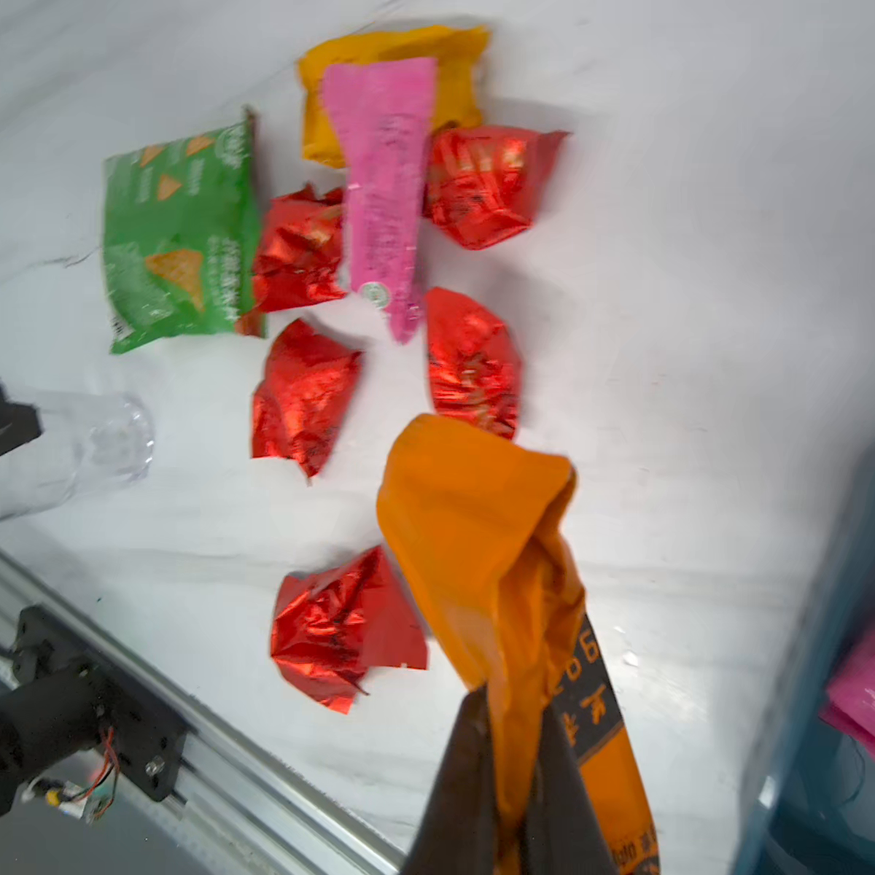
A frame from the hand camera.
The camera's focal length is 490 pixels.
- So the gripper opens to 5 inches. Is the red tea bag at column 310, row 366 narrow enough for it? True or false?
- True
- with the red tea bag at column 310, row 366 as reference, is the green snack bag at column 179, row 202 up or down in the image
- Up
